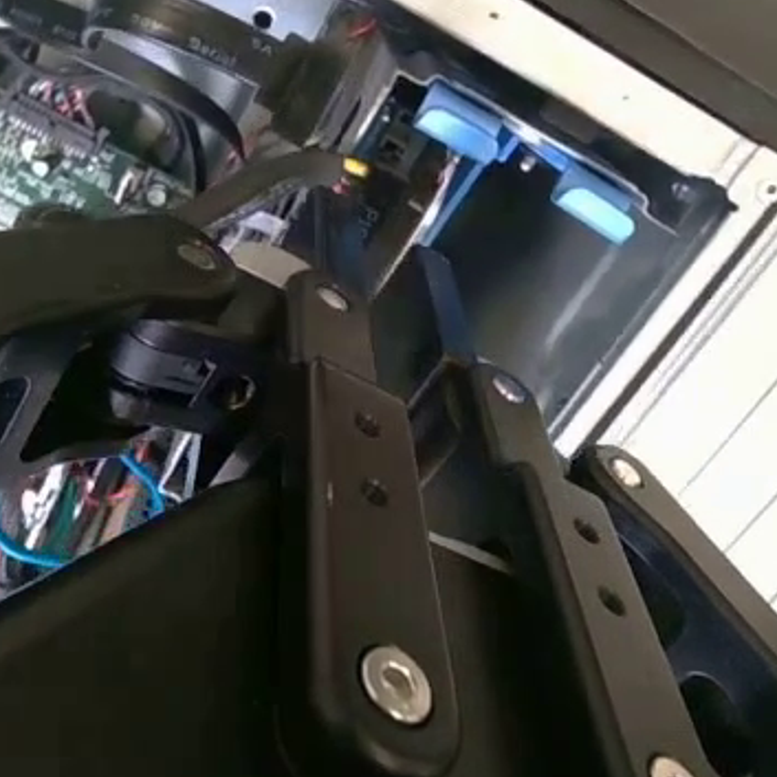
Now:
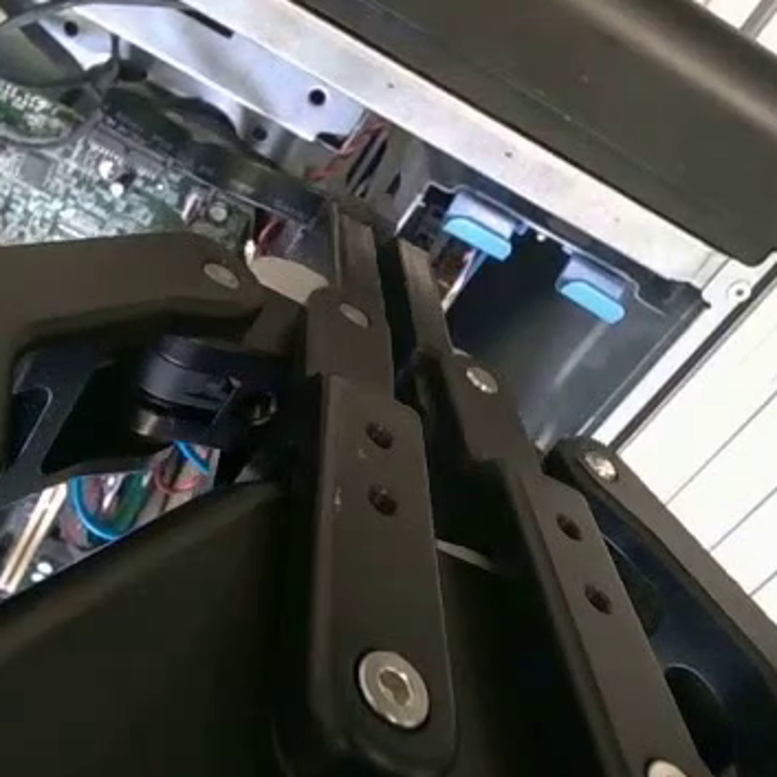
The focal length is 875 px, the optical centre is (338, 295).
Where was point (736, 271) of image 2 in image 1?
[767, 163]
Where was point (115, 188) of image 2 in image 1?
[40, 169]
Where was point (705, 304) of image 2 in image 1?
[731, 207]
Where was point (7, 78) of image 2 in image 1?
out of view
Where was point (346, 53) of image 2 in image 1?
out of view
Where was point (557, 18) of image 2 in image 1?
out of view
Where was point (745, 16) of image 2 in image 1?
out of view
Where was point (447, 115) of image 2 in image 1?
out of view
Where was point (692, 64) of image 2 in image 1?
out of view
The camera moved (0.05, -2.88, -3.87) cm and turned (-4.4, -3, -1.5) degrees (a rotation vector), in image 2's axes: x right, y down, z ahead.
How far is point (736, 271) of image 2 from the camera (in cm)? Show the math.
In image 1: (767, 163)
Lens distortion: small
Without the rotation = (767, 163) rotated by (4.4, 3, 1.5) degrees = (837, 101)
Shift in y = 101 - 271 = -170 px
Pixels from centre = 101 - 295 = -194 px
Depth = (focal length · move down - pixels from centre · move ahead) / shift = (875 · (-2.88) - (-194) · (-3.87)) / (-170) = (-2520 - 750.78) / (-170) = -3270.78 / (-170) = 19.2 cm
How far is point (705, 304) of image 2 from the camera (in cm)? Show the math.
In image 1: (731, 207)
Lens distortion: small
Without the rotation = (731, 207) rotated by (4.4, 3, 1.5) degrees = (795, 147)
Shift in y = 147 - 304 = -157 px
Pixels from centre = 147 - 295 = -148 px
Depth = (focal length · move down - pixels from centre · move ahead) / shift = (875 · (-2.88) - (-148) · (-3.87)) / (-157) = (-2520 - 572.76) / (-157) = -3092.76 / (-157) = 19.7 cm
